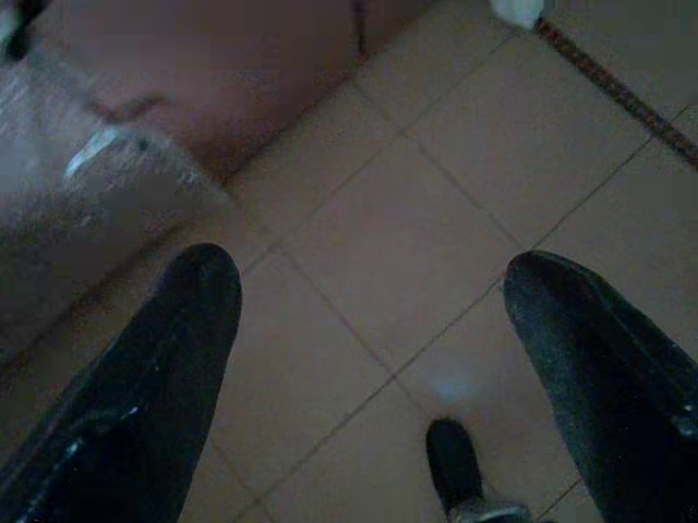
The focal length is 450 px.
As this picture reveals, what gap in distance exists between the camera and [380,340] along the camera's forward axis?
28.39 inches

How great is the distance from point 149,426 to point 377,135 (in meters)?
0.760

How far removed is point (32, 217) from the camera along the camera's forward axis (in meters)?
0.447

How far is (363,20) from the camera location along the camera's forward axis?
66.4 centimetres

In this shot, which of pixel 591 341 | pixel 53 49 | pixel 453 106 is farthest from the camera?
pixel 453 106

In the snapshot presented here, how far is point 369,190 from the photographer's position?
0.764 metres

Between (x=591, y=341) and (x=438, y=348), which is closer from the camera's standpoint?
(x=591, y=341)

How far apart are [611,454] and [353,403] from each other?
0.674 meters

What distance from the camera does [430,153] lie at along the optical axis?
2.503 feet

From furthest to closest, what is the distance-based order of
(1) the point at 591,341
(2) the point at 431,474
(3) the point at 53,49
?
(2) the point at 431,474, (3) the point at 53,49, (1) the point at 591,341

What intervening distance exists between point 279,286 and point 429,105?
1.336 ft

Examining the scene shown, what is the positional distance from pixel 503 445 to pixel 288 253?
457mm

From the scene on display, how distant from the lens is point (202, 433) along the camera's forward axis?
0.082 metres

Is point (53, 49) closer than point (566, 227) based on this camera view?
Yes

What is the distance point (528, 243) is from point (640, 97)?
31.6cm

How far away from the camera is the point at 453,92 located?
2.542 ft

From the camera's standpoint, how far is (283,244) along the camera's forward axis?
76.3 centimetres

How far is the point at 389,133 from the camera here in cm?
77.6

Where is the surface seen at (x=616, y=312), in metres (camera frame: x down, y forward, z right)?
(0.008, 0.072, 0.043)

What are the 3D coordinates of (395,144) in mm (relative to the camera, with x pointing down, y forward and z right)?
(-202, 772, 74)

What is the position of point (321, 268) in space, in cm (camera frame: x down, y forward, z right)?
(1.4, 75.0, -5.3)

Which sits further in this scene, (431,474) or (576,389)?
(431,474)

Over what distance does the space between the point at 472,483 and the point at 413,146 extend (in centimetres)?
53.5
